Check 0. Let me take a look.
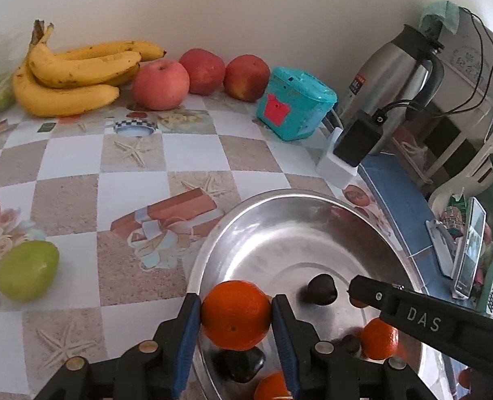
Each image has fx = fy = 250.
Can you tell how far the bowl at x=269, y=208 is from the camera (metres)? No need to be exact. 0.22 metres from the camera.
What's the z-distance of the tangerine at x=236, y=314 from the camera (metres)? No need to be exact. 0.10 metres, roughly.
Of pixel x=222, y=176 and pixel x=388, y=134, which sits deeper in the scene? I think pixel x=388, y=134.
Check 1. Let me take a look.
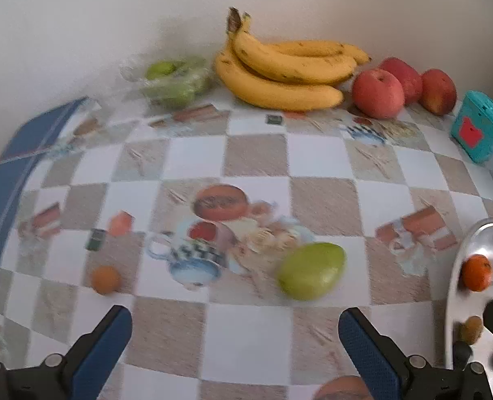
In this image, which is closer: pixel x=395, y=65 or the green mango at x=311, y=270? The closer one is the green mango at x=311, y=270.
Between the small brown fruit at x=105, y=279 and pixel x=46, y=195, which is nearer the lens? Should be the small brown fruit at x=105, y=279.
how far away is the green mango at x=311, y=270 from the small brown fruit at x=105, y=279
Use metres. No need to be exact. Looks like 0.17 metres.
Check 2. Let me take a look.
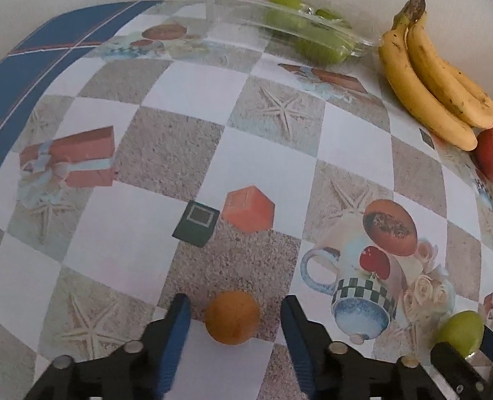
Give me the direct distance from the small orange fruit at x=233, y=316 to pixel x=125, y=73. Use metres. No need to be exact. I get 0.21 metres.
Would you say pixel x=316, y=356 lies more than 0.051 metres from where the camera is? Yes
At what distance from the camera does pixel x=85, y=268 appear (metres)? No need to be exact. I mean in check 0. It's roughly 0.15 metres from the lens.
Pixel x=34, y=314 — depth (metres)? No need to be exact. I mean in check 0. 0.11 metres or so.
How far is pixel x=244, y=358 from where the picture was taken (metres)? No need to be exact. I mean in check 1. That's 0.16 metres.
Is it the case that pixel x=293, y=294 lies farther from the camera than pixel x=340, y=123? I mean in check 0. No
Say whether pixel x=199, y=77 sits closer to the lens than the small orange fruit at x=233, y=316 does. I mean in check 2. No
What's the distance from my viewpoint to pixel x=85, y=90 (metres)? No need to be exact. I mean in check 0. Maybe 0.24 metres.
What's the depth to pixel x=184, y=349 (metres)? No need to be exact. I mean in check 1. It's about 0.16 metres away.
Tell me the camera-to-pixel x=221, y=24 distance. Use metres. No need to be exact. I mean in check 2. Roughly 0.25 metres.
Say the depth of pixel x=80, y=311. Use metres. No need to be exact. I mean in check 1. Roughly 0.18 metres from the viewpoint.
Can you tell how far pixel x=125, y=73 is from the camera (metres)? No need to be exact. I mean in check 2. Somewhere near 0.18 metres.
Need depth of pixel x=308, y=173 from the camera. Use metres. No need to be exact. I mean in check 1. Depth: 0.24 metres.
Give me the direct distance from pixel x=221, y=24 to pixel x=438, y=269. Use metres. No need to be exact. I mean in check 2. Approximately 0.33 metres.
